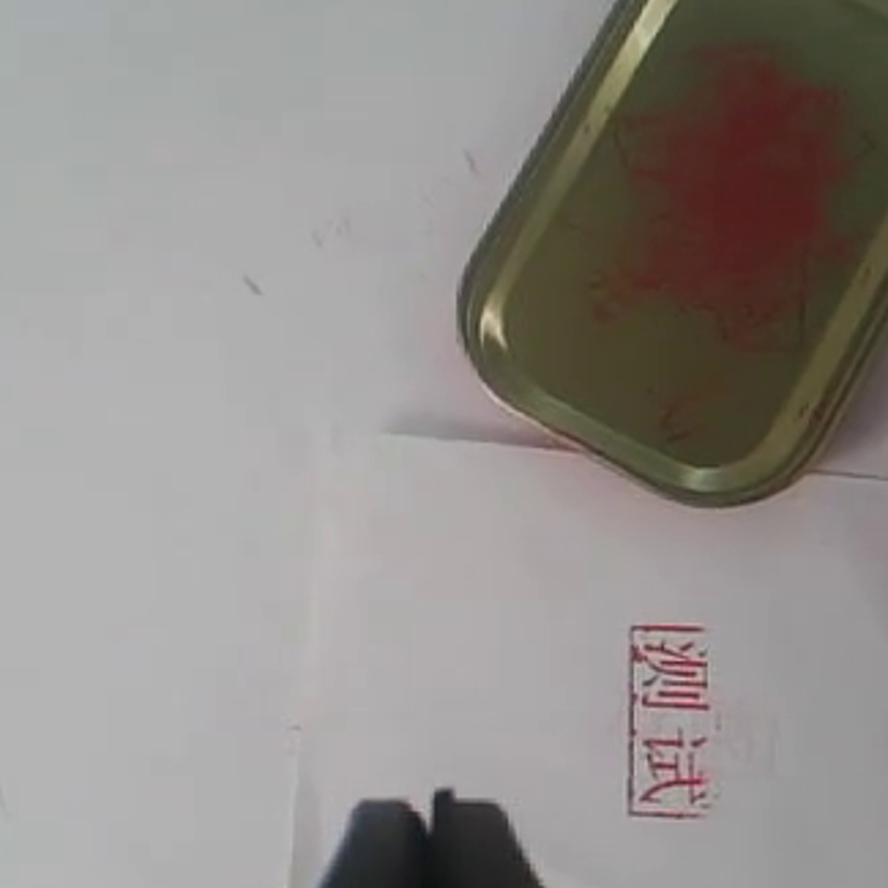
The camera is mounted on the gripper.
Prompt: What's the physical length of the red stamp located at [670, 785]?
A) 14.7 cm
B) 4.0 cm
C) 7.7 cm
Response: B

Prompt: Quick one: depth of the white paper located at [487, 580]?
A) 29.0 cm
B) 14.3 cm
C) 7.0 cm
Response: A

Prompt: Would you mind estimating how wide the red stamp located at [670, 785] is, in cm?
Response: 1.7 cm.

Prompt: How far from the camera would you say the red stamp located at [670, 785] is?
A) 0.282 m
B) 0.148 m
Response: A

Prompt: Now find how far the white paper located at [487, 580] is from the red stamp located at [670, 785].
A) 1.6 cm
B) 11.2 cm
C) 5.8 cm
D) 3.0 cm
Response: C

